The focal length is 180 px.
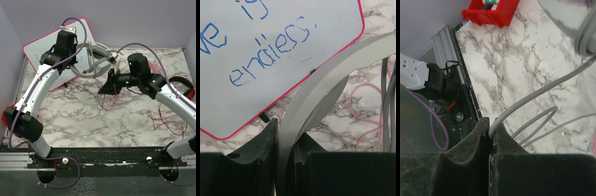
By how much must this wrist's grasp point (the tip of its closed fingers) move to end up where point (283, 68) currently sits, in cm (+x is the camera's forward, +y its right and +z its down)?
(21.7, -1.9, -8.2)

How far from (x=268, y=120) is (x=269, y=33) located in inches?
7.48

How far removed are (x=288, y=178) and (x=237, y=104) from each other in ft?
0.964

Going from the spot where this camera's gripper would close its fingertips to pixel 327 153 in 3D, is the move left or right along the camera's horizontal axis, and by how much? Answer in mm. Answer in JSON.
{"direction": "right", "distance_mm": 16}

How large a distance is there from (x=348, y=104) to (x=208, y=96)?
0.305 meters

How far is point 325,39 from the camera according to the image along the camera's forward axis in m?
0.374

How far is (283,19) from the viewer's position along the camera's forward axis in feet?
1.031

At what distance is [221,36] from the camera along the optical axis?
0.932ft

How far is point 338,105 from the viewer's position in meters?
0.426

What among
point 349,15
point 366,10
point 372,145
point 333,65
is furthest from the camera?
point 366,10

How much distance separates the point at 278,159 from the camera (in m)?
0.094

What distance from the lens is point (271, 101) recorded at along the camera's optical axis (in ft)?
1.297

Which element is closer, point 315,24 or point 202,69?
point 202,69

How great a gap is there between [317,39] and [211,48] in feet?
0.665

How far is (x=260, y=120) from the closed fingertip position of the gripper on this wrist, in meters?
0.288

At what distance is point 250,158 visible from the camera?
0.069m

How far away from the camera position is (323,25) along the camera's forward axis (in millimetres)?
356

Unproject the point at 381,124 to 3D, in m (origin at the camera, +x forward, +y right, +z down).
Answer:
(0.414, 0.196, 0.063)

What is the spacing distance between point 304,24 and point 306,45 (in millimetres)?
40

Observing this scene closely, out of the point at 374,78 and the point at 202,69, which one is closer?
the point at 202,69

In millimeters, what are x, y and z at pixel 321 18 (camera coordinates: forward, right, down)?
(345, 45, -154)

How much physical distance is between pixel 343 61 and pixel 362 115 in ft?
1.207

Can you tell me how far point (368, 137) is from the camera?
1.367ft

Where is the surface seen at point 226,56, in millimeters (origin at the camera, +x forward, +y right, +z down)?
(304, -124, -73)

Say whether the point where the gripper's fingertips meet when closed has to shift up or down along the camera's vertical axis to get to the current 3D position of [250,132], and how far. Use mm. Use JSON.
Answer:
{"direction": "down", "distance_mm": 61}

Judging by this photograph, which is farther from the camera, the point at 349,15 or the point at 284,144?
the point at 349,15

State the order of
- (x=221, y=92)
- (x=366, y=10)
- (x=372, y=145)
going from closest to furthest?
1. (x=221, y=92)
2. (x=372, y=145)
3. (x=366, y=10)
